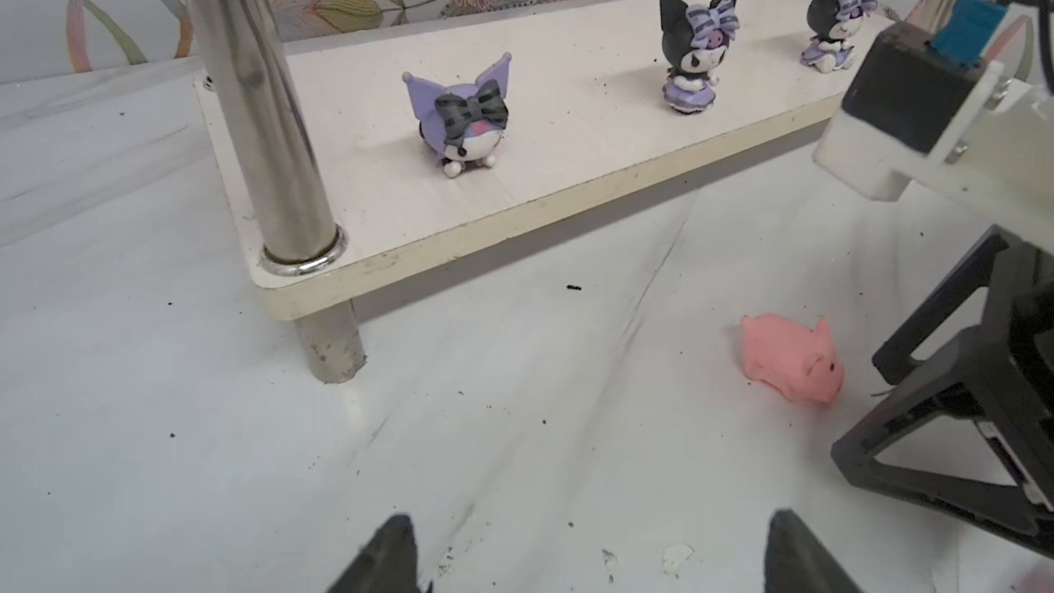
Query: With pixel rows counted downward from the top edge, which has the smaller row number, the pink plastic pig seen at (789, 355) or the purple bow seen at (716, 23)?
Result: the purple bow
Query: Suppose the pink plastic pig gets flicked horizontally so it crosses the whole picture before leaving. Does it go left or right?
Result: left
